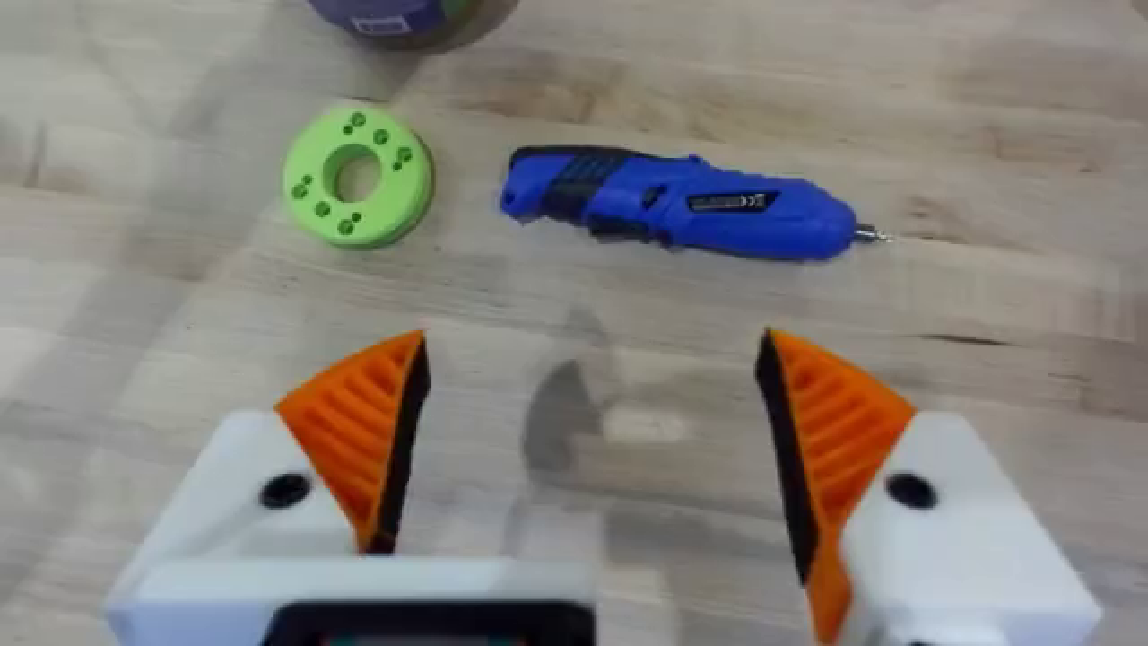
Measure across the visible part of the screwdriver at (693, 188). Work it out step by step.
True size ≈ 5.0 cm
Edges: (686, 249), (698, 156)
Size in the image = √((698 - 686)² + (249 - 156)²) = 94 px
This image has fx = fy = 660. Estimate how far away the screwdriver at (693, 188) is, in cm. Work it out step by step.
Distance = focal length × true size / size in the image = 660 × 5.0 / 94 = 35.1 cm
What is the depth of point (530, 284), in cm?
41.1
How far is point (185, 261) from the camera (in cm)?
42.4
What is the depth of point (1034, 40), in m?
0.42
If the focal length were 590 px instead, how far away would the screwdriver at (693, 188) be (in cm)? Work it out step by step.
Distance = focal length × true size / size in the image = 590 × 5.0 / 94 = 31.4 cm
